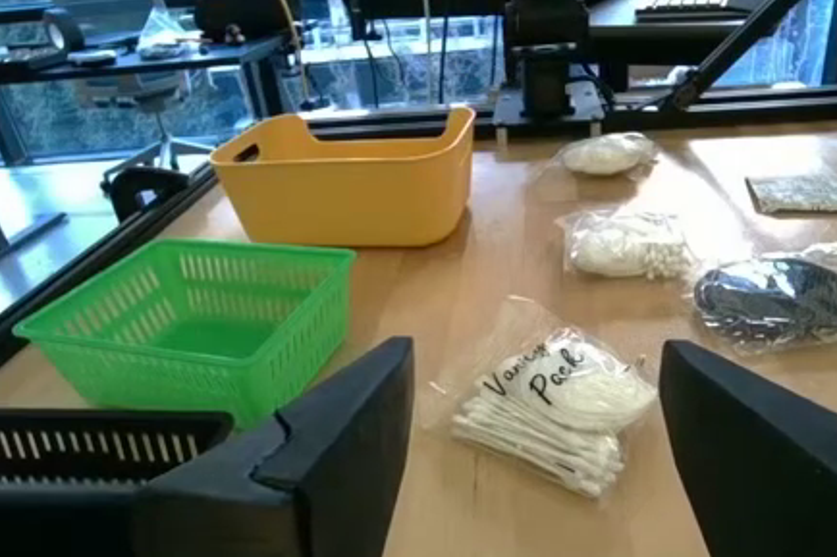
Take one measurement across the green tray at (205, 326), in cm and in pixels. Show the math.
Real size ~ 16.7 cm
Opposite edges: (28, 319), (340, 341)
Size in pixels = sqrt((340 - 28)**2 + (341 - 319)**2) = 313 px
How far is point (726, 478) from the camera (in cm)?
8.3
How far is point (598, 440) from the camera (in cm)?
28.0
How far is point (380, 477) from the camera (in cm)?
8.4
